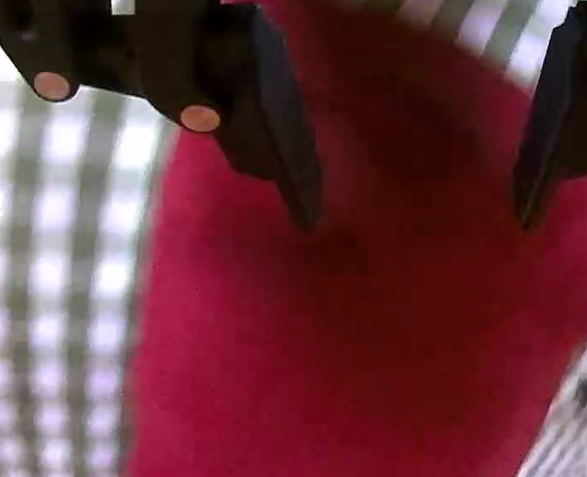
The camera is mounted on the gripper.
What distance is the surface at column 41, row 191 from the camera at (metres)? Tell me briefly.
Close to 0.186m.
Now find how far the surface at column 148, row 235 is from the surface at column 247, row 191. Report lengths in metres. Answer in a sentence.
That's roughly 0.046m.
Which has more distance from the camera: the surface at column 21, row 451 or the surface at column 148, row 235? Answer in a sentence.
The surface at column 21, row 451, it's more distant.
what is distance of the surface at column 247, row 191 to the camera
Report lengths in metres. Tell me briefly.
Estimated at 0.195m.
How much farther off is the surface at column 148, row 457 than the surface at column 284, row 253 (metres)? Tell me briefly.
By about 0.036m.
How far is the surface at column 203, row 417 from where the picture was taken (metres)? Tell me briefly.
Maybe 0.227m.
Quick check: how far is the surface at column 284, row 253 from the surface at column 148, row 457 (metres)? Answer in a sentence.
That's roughly 0.130m.
